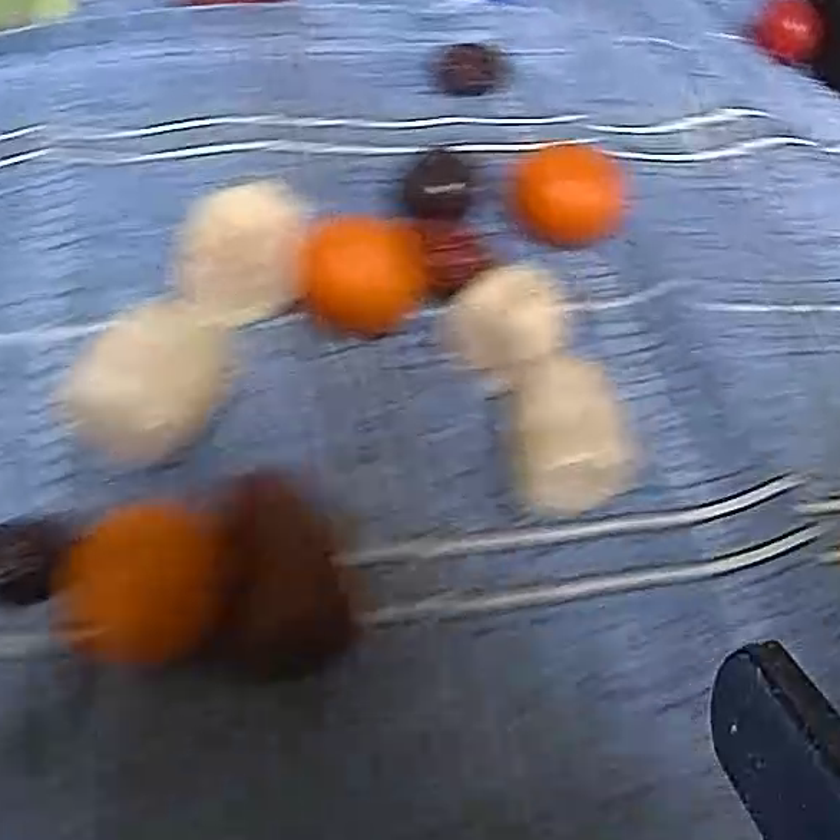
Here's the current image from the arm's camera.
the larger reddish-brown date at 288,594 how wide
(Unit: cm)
2.4 centimetres
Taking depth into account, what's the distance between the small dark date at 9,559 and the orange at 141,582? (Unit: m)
0.035 metres
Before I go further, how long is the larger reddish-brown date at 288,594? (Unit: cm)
4.2 centimetres
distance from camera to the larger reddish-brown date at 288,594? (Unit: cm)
16.8 centimetres
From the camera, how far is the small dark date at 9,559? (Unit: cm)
17.5 centimetres
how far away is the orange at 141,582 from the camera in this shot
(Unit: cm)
16.3 centimetres
